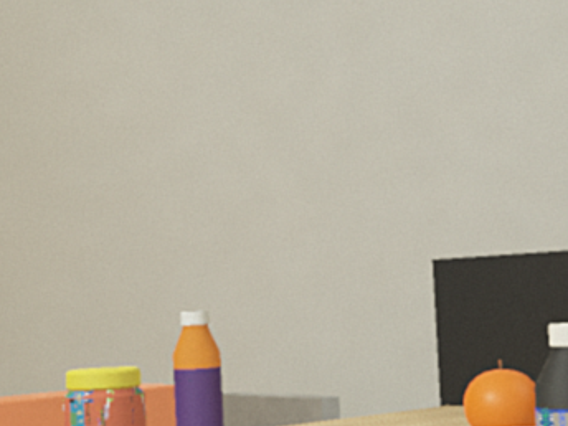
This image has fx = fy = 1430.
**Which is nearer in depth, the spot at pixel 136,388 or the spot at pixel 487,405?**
spot at pixel 136,388

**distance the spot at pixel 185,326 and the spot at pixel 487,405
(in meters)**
0.32

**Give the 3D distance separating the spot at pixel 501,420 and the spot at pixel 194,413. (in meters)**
0.31

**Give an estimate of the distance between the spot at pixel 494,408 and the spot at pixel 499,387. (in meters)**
0.02

